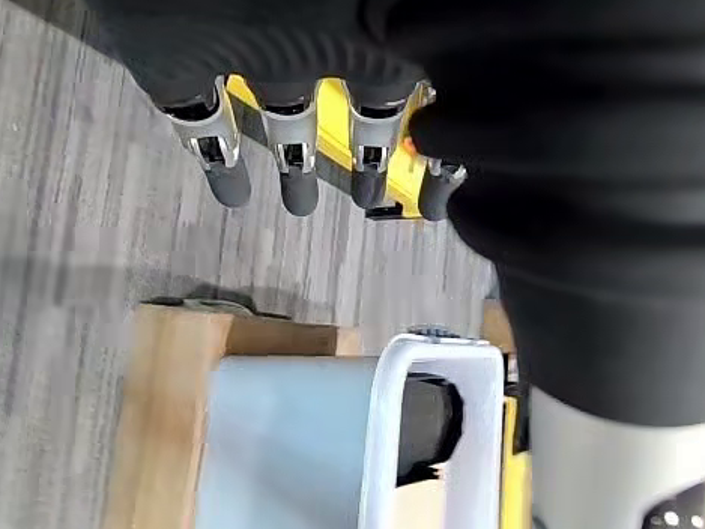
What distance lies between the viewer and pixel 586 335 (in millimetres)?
63

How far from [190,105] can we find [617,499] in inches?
4.92

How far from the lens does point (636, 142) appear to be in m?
0.051

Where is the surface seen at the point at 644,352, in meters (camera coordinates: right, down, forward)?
(0.036, 0.011, 0.060)

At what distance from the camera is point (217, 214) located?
73.9 centimetres

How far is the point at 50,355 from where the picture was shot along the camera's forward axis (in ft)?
1.750

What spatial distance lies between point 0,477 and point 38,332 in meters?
0.164

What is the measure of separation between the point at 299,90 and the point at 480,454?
56.6 cm

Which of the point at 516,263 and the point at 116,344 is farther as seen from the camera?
the point at 116,344

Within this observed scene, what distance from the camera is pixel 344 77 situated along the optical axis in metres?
0.090

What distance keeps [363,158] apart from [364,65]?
93mm

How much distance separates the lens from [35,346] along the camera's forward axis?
0.521 meters

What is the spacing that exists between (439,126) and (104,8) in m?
0.057

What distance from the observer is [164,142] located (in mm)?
663

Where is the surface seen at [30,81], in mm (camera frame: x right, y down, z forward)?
(-364, -206, 532)

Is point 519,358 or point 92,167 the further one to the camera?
point 92,167

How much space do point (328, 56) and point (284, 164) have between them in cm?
9.6

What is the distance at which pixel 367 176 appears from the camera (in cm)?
18.7

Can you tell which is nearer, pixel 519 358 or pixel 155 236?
pixel 519 358

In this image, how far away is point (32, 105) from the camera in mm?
532

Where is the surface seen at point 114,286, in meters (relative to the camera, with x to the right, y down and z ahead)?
(-0.310, 0.029, 0.598)
